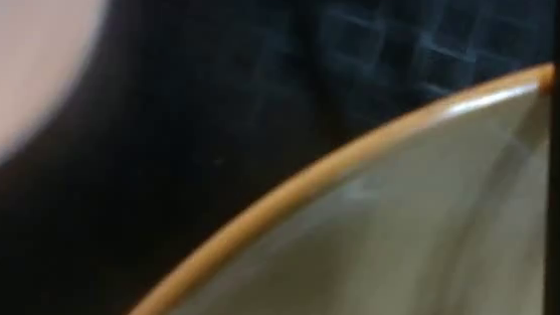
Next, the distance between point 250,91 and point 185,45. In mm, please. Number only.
16
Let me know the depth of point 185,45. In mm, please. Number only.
186
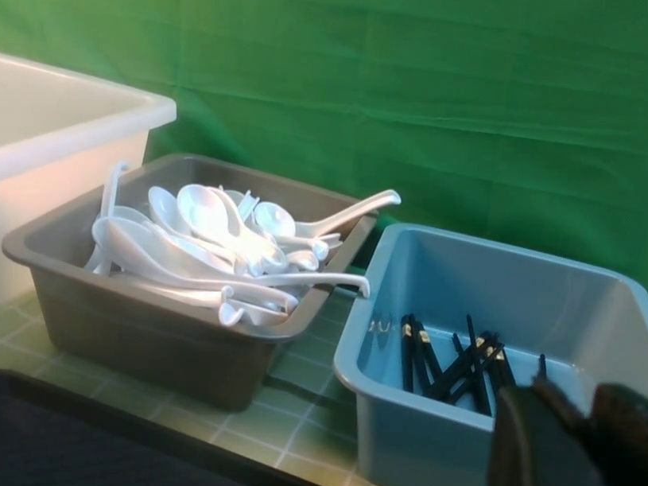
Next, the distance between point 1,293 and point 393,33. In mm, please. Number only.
377
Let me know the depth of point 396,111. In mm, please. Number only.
640
